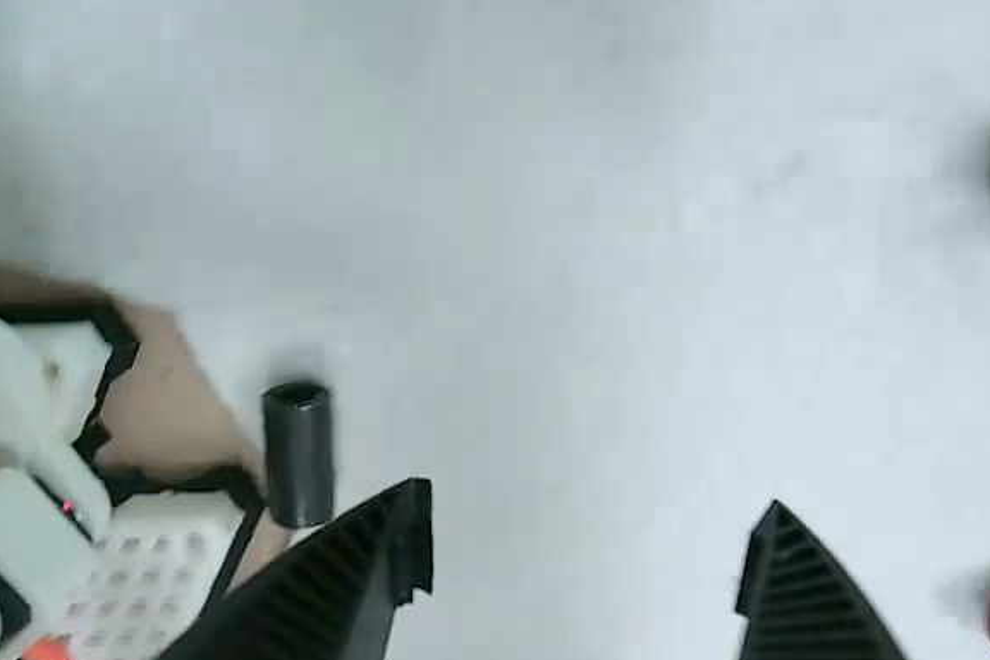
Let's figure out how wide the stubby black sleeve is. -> About 16 millimeters
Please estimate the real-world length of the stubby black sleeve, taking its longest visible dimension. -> About 38 millimeters
